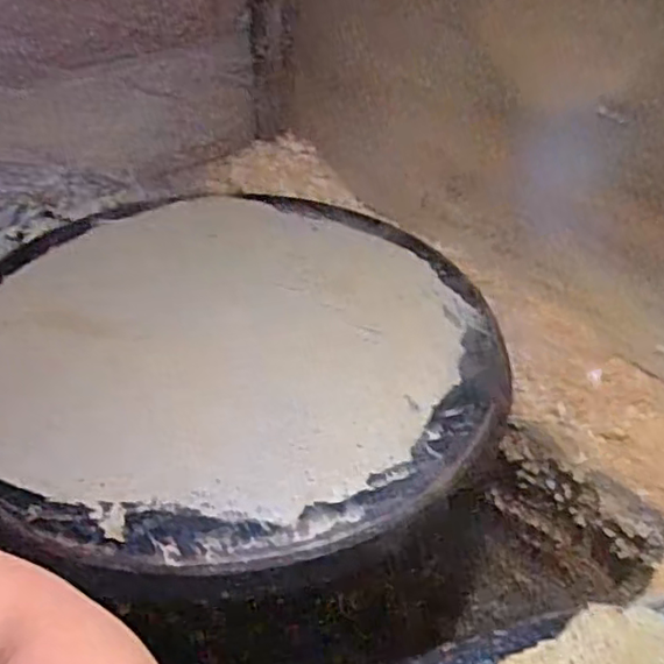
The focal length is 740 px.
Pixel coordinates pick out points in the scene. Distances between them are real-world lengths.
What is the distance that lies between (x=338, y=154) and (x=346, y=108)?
0.081 meters

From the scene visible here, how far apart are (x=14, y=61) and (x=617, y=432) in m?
0.879

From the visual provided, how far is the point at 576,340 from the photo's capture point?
96.2 centimetres

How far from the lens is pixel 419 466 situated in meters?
0.689

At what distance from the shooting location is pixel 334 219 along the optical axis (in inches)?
40.22

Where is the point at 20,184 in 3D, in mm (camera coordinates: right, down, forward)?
(-445, -209, 1083)

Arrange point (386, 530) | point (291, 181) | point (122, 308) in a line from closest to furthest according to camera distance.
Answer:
point (386, 530), point (122, 308), point (291, 181)

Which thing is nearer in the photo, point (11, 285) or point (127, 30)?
point (11, 285)

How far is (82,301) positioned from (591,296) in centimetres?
64.0

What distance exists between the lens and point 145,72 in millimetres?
1127

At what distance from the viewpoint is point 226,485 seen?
658 mm

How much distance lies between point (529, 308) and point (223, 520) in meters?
0.550

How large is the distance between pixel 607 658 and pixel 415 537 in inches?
7.38

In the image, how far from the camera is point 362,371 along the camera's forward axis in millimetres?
787

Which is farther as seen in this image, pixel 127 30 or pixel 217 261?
pixel 127 30

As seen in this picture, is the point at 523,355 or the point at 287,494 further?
the point at 523,355

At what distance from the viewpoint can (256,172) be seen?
4.168ft

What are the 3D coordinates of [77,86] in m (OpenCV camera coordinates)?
(-0.349, -0.335, 1.045)

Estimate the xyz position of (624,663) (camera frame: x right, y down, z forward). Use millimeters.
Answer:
(202, 228, 497)

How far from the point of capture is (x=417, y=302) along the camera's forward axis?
2.854ft

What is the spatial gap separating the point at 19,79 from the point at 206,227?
1.034 ft

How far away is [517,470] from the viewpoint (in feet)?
3.099

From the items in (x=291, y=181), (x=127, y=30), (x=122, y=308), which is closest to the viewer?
(x=122, y=308)
